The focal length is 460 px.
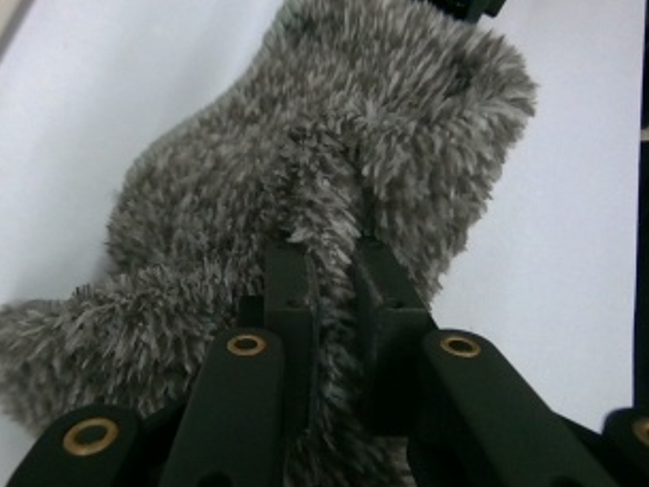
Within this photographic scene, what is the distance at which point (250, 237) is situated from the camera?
0.100 metres

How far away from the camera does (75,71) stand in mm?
182

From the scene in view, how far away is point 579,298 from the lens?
0.196m

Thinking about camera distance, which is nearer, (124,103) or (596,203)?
(124,103)

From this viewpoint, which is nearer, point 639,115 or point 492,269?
point 492,269

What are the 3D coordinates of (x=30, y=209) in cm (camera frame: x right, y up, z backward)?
(-11.0, 1.3, -16.3)

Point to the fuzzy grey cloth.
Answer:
[301, 198]

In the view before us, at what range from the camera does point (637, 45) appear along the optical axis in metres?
0.243

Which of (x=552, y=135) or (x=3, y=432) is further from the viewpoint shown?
(x=552, y=135)

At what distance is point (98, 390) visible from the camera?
9.5 cm

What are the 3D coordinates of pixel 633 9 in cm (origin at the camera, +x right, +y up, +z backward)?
(15.7, 12.0, -25.0)

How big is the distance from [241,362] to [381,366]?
2.4 centimetres

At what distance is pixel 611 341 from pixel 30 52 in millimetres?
265

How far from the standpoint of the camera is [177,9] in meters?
0.200

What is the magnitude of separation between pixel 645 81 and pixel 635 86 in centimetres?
28.3

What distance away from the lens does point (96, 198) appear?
0.169 m

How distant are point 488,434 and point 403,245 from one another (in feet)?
0.159

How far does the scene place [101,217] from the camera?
16.7 cm
